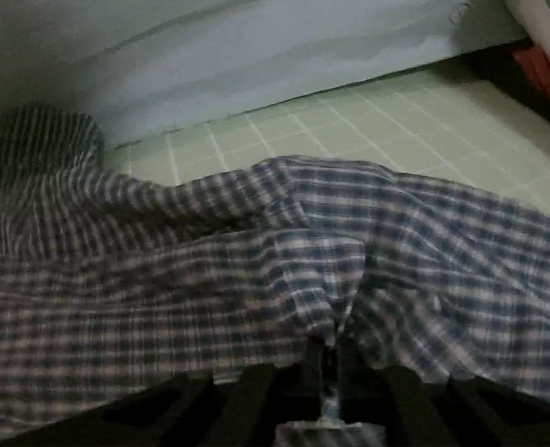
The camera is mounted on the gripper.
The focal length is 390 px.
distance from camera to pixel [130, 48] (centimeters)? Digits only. 26.8
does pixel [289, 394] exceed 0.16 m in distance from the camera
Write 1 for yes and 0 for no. 0
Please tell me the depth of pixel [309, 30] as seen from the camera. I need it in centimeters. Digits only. 30.9
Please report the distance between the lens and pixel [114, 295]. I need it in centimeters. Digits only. 18.5
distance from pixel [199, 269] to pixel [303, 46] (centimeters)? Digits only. 23.1
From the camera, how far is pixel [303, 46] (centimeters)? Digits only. 32.0
